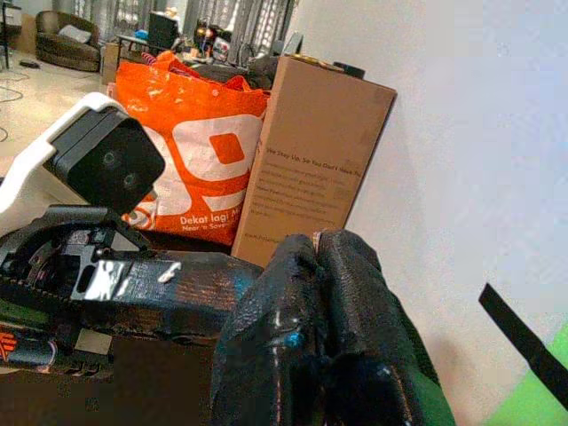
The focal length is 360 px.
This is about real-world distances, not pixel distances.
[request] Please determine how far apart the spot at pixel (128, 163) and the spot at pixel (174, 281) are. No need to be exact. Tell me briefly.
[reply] 0.07m
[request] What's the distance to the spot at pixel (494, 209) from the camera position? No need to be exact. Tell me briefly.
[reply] Depth: 0.29m.
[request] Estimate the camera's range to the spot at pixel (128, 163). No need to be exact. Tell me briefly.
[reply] About 0.16m.
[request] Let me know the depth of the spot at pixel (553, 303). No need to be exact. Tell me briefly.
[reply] Roughly 0.22m from the viewpoint.
